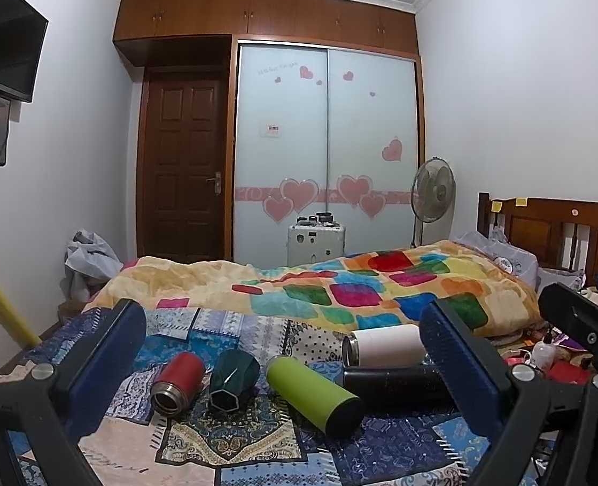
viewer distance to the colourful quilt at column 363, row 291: 109.1 cm
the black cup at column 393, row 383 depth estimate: 42.7 cm
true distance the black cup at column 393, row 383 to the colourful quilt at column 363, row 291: 67.0 cm
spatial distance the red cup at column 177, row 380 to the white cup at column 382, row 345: 32.7 cm
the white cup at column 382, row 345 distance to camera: 52.3 cm
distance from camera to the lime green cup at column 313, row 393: 40.4 cm
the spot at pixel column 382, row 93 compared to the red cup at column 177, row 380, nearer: the red cup at column 177, row 380
